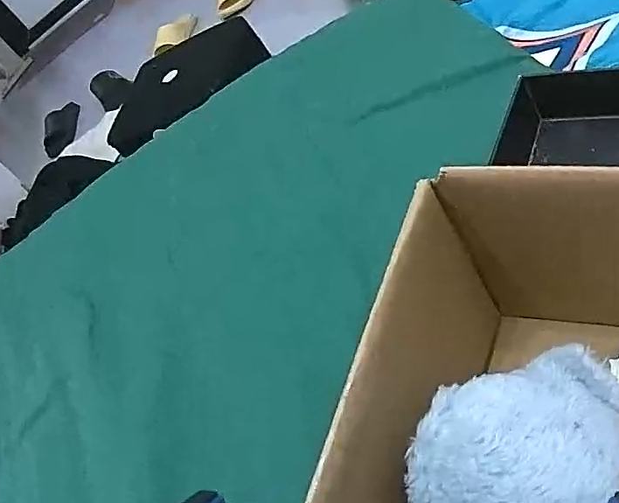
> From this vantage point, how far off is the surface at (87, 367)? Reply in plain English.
From where the picture was taken, the surface at (87, 367) is about 18.6in away.
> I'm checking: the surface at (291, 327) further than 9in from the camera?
Yep.
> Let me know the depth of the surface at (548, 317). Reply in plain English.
The range from the camera to the surface at (548, 317) is 10.6in.
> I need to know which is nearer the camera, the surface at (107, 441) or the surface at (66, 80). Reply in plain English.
The nearer to the camera, of the surface at (107, 441) and the surface at (66, 80), is the surface at (107, 441).
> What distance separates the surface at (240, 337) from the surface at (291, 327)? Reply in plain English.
A straight line from the surface at (240, 337) to the surface at (291, 327) would be 1.5in long.
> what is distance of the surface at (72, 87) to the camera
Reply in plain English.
The estimated depth of the surface at (72, 87) from the camera is 91.3in.
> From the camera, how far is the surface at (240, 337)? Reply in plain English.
The range from the camera to the surface at (240, 337) is 15.8in.
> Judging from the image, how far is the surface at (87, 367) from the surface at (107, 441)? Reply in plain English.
Going straight from the surface at (87, 367) to the surface at (107, 441) covers 3.0in.
